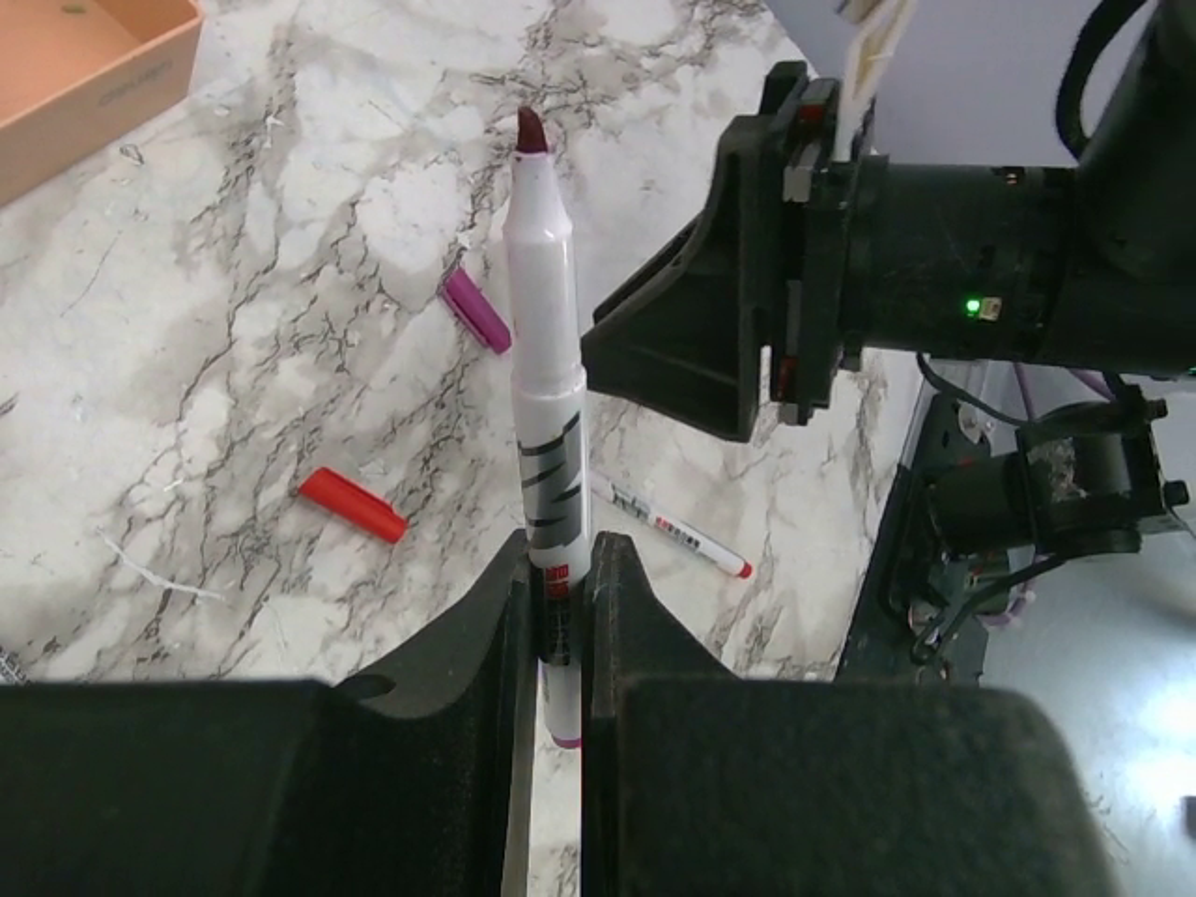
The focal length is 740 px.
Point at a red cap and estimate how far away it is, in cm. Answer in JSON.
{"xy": [326, 486], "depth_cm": 27.0}
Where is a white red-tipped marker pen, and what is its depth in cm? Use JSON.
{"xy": [537, 232], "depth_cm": 8.2}
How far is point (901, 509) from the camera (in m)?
0.496
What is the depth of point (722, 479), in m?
0.405
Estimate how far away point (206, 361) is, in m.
0.265
